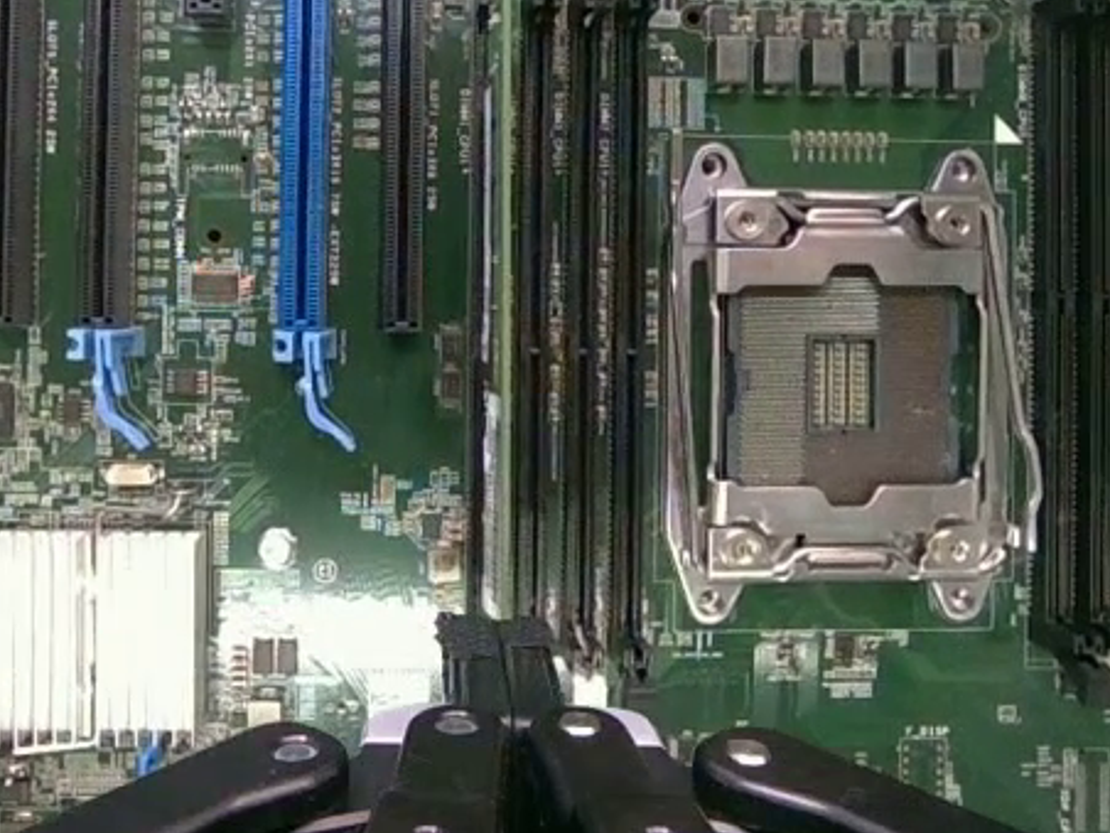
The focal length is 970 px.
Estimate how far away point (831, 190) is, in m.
0.21
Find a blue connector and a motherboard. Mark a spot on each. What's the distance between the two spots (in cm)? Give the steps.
Blue connector: at (104, 347), depth ≈ 19.1 cm
Motherboard: at (602, 163), depth ≈ 20.9 cm
Gap across the image ≈ 10.9 cm
Depth gap = 20.9 − 19.1 = 1.8 cm
Distance = √(gap across the image² + depth gap²) = √(10.9² + 1.8²) = 11.0 cm
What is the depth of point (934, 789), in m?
0.21
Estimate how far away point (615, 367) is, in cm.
20.9
